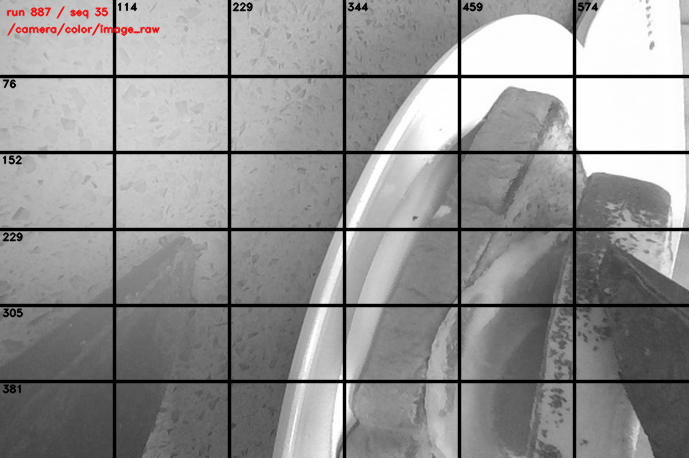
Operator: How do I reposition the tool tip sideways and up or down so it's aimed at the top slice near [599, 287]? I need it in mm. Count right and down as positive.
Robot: 44, 3
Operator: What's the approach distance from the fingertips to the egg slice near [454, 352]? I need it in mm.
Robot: 6
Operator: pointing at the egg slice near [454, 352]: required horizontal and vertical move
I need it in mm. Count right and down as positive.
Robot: 19, 32
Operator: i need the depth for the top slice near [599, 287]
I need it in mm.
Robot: 103
